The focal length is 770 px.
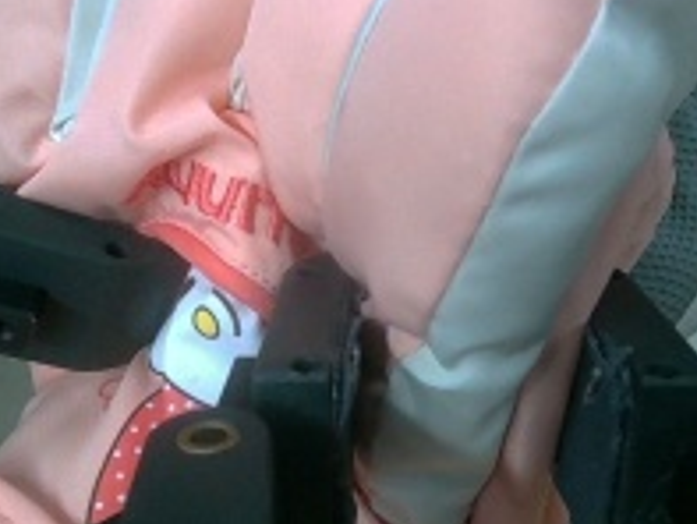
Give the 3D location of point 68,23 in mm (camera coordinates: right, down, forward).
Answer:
(-35, -30, 97)

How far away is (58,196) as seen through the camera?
0.096 m

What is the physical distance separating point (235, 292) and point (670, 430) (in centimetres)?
5.1

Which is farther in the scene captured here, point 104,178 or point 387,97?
point 104,178

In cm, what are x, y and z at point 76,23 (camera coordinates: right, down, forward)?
(-3.3, -2.9, 9.6)

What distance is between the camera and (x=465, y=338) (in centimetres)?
7.6

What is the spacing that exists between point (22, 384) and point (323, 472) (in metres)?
0.196

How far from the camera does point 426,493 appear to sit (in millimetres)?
86

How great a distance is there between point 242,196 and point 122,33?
0.025 metres

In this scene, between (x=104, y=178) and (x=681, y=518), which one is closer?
(x=681, y=518)

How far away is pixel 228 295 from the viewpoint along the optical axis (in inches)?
3.68

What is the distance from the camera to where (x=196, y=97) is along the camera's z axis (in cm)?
9.1

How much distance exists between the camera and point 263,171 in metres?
0.092

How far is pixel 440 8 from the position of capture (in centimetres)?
7.1

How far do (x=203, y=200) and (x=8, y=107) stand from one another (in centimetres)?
2.6

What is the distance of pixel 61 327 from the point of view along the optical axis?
0.091m

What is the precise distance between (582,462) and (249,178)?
5.0cm

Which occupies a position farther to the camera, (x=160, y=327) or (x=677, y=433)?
(x=160, y=327)

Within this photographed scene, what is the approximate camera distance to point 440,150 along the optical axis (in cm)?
7.1

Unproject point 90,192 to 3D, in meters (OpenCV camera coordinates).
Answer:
(-0.032, -0.008, 0.096)
